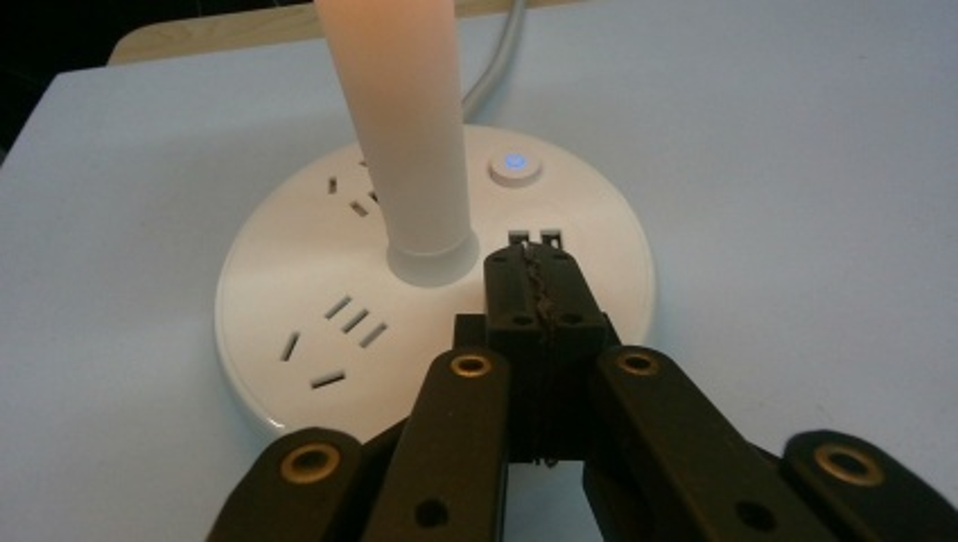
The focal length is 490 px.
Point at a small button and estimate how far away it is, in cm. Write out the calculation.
Position in the image: (514, 163)
Edges: (489, 168), (541, 168)
Span in the image = 541 - 489 = 52 px
Actual span ≈ 1.6 cm
Depth = focal length · actual span / span in the image = 490 · 1.6 / 52 = 15.1 cm
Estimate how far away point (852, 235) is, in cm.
16.8
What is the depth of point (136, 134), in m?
0.219
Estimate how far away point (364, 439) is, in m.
0.099
